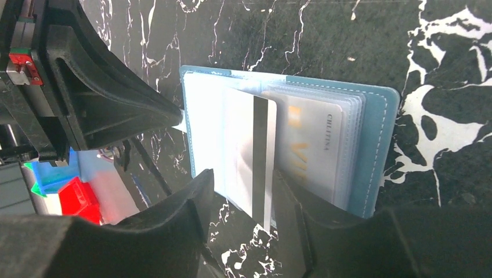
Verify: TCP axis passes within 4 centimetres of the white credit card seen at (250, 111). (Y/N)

Y

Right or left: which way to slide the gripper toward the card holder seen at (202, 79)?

left

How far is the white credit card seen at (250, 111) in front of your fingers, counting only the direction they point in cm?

3.1 centimetres

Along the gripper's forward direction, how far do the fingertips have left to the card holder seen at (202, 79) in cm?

7.1 centimetres

